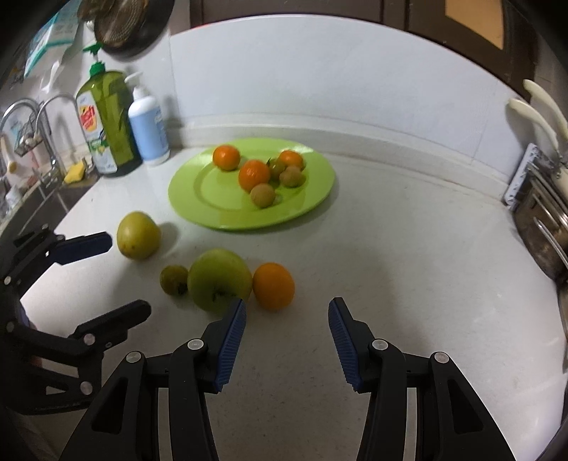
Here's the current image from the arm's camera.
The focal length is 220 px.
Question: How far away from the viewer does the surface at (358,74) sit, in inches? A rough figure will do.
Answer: About 10 in

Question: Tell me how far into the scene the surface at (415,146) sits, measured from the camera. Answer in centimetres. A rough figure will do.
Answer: About 31 cm

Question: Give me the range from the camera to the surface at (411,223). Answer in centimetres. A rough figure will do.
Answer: About 24 cm

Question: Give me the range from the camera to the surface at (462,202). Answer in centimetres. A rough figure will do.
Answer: About 29 cm

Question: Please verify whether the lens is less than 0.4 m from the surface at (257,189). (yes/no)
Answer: Yes

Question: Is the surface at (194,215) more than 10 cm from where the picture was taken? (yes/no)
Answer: Yes

